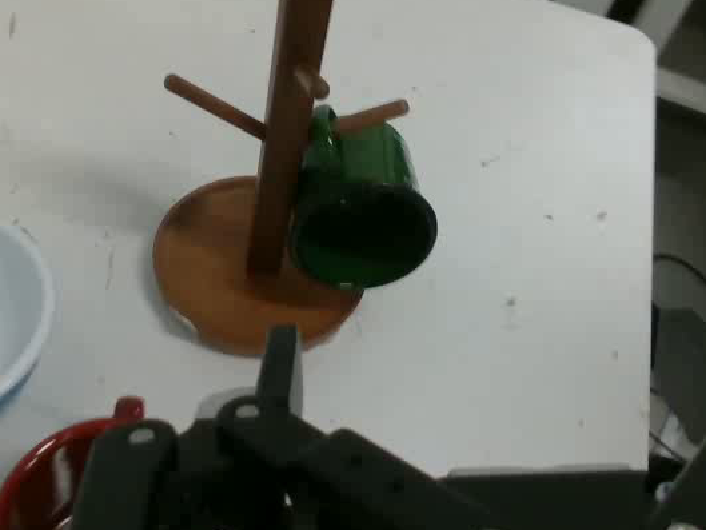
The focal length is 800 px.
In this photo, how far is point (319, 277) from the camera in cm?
50.6

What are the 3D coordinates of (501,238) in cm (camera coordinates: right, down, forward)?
(11.8, -2.1, 64.3)

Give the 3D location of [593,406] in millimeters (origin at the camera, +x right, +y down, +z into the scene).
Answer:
(166, 98, 567)

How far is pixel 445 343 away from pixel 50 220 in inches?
11.29

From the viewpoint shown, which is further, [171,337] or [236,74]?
[236,74]

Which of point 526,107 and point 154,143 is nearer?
point 154,143

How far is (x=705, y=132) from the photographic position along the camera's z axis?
1795 mm

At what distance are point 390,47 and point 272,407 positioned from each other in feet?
2.169

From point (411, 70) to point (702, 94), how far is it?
3.179 ft

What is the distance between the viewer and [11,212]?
0.552 meters

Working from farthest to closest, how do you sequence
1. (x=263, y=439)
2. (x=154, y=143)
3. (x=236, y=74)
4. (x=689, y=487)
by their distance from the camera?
1. (x=236, y=74)
2. (x=154, y=143)
3. (x=263, y=439)
4. (x=689, y=487)

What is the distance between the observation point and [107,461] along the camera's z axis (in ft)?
0.405

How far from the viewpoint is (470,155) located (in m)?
0.692

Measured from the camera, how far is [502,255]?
0.632 meters

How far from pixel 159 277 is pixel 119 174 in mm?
111

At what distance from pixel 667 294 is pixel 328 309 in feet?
3.649

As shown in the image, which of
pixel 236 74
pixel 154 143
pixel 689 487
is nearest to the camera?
pixel 689 487

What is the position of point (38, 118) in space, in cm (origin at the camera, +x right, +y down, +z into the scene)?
(-23.7, -11.1, 60.7)

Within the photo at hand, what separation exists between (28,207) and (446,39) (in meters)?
0.426

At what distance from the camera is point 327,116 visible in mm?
463

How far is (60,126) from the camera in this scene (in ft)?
1.989

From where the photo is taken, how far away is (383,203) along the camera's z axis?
51.9 cm

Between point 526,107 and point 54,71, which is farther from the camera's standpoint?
point 526,107
